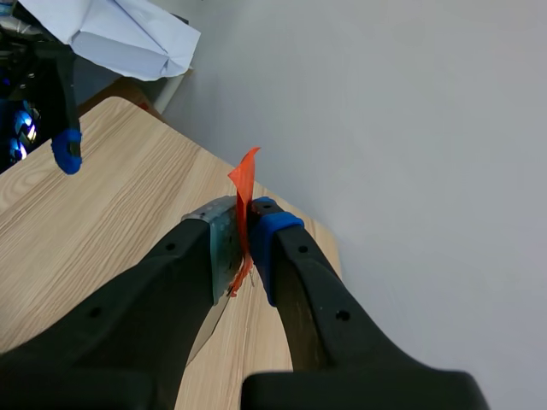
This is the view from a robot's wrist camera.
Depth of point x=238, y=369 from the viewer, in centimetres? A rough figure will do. 44 cm.
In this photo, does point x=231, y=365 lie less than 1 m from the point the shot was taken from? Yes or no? yes
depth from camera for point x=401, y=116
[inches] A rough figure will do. The depth is 28 in.
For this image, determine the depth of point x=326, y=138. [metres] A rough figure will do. It's about 0.80 m away.
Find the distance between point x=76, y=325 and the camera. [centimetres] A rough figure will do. I'd say 6 cm.
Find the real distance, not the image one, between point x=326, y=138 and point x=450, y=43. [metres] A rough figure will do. It's about 0.31 m.
